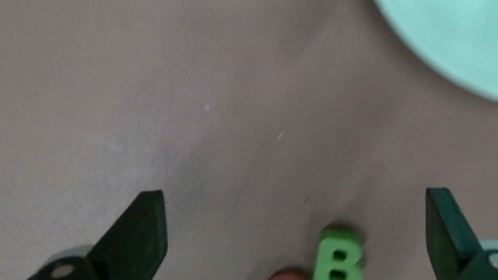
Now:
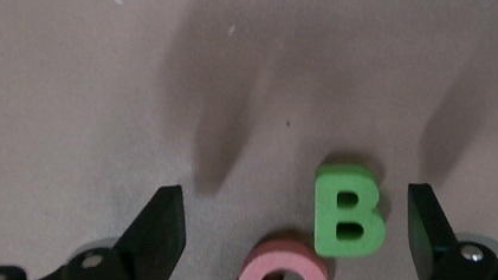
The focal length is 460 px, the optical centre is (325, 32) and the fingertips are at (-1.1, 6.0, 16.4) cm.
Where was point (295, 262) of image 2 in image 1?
out of view
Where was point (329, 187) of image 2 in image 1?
[329, 246]
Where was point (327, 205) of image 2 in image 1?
[325, 257]
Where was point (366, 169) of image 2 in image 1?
[355, 237]
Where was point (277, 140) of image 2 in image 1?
[297, 208]
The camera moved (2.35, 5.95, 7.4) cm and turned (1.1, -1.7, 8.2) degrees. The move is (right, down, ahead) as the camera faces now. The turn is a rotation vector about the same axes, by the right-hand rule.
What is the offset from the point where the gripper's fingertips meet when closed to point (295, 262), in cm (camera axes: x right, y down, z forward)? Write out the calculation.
Same point in image 1: out of view, so can't triangulate
Estimated depth ≈ 16.2 cm
Right of the camera = (x - centre x) * depth / focal length = (295 - 325) * 16.2 / 460 = -1.1 cm
Down from the camera = (y - centre y) * depth / focal length = (262 - 32) * 16.2 / 460 = 8.1 cm
From the fingertips = (right, down, depth) - fingertips = (-1.1, 8.1, 16.2) - (-1.1, 6.0, 16.4) = (0.0, 2.1, -0.2) cm
Would closing now pinch that exact spot? no
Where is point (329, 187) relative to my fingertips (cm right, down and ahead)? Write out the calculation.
Same point in image 1: (329, 246)
Lens distortion: small
With the camera's turn undone = (329, 246) rotated by (-1.1, 1.7, -8.2) degrees = (374, 253)
Shift in y = 253 - 187 = 66 px
Pixels from centre = 253 - 32 = 221 px
Depth = (focal length * move down - pixels from centre * move ahead) / shift = (460 * 5.95 - 221 * 7.4) / 66 = (2737 - 1635.4) / 66 = 1101.6 / 66 = 16.7 cm
Right of the camera = (x - centre x) * depth / focal length = (329 - 325) * 16.7 / 460 = 0.1 cm
Down from the camera = (y - centre y) * depth / focal length = (187 - 32) * 16.7 / 460 = 5.6 cm
From the fingertips = (right, down, depth) - fingertips = (0.1, 5.6, 16.7) - (-1.1, 6.0, 16.4) = (1.2, -0.4, 0.3) cm
Would closing now pinch that exact spot? yes
